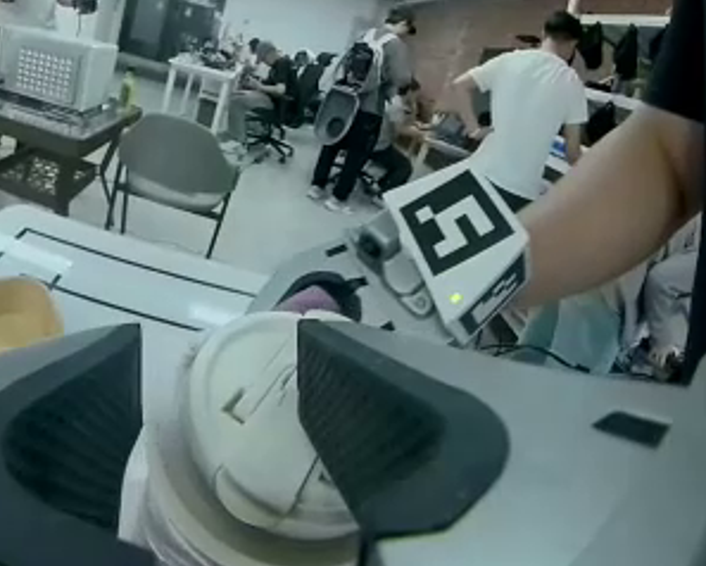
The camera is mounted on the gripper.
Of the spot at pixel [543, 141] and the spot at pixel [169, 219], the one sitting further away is the spot at pixel [169, 219].
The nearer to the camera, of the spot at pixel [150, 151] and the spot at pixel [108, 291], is the spot at pixel [108, 291].
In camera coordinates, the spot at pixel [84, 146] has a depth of 87cm.
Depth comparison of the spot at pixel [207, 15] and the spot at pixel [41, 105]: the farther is the spot at pixel [207, 15].
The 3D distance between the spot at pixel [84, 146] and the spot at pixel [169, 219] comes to 107cm.
